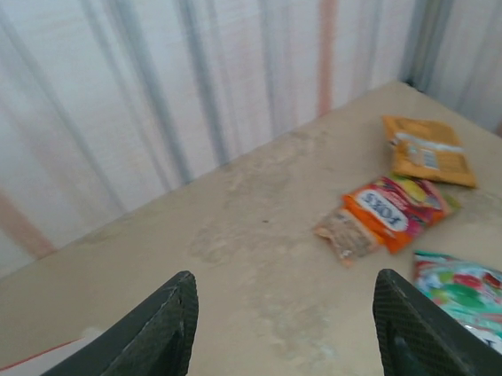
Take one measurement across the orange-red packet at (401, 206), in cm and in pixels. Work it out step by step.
Physical span ≈ 11.9 cm
Edge pixels: (382, 178), (420, 232)
Span in the image = √((420 - 382)² + (232 - 178)²) = 66 px
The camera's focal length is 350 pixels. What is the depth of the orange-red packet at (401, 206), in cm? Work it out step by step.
Distance from the camera = focal length × physical span / span in the image = 350 × 11.9 / 66 = 63.1 cm
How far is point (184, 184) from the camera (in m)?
0.686
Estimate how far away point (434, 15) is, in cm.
78.4
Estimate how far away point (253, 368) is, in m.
0.457
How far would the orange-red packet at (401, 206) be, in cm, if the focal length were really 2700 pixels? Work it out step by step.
Distance from the camera = focal length × physical span / span in the image = 2700 × 11.9 / 66 = 486.8 cm
